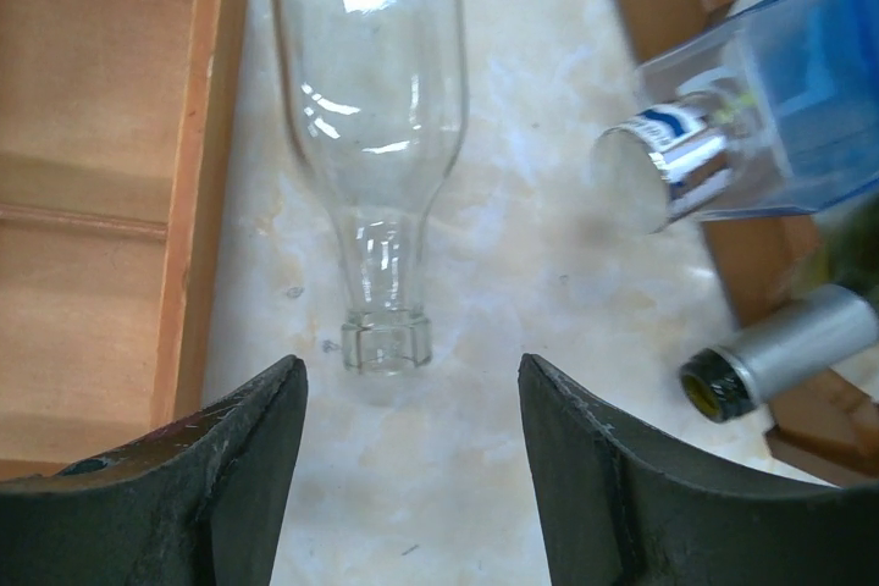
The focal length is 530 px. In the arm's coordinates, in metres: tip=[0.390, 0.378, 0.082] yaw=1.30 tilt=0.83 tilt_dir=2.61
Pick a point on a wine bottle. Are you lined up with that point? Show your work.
Wine bottle: at (869, 280)
Going straight down, the gripper lands at: (373, 337)
Offset right in the picture ~ 0.187 m
Offset up in the picture ~ 0.023 m
Picture right, in the arm's axes = (cos(yaw), sin(yaw)) = (cos(1.30), sin(1.30)) = (0.267, 0.964)
Picture up, in the arm's axes = (-sin(yaw), cos(yaw)) = (-0.964, 0.267)
Move = offset right * picture right + offset up * picture up = 0.187 * (0.267, 0.964) + 0.023 * (-0.964, 0.267) = (0.028, 0.186) m
Target = tip + move = (0.390, 0.378) + (0.028, 0.186) = (0.418, 0.564) m
Distance to move = sqrt(0.028**2 + 0.186**2) = 0.188 m
Lined up (within 0.02 m)? 0.188 >= 0.02, so no
